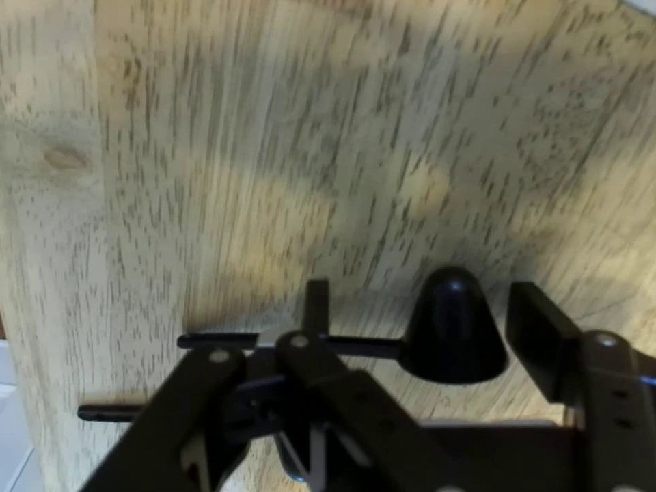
Question: Give me the direct distance from point (187, 191) to point (162, 298).
Options: 0.9 cm | 2.6 cm | 4.5 cm | 1.5 cm
Answer: 4.5 cm

Question: Give me the direct distance from point (536, 170) to the black spoon at (454, 335).
Options: 9.5 cm | 5.5 cm | 16.2 cm
Answer: 5.5 cm

Question: Give me the direct distance from point (178, 141) to point (321, 468).
Options: 29.7 cm | 16.4 cm | 9.1 cm
Answer: 9.1 cm

Question: Give me the direct distance from point (113, 54) to point (547, 433).
Options: 12.8 cm | 25.1 cm | 3.4 cm | 6.6 cm
Answer: 12.8 cm

Question: What is the distance between the camera and the black spoon at (454, 335)?
Options: 8.7 cm | 15.7 cm | 28.4 cm | 51.2 cm
Answer: 15.7 cm

Question: please estimate depth for point (187, 191)
Options: 14.7 cm | 31.1 cm
Answer: 14.7 cm

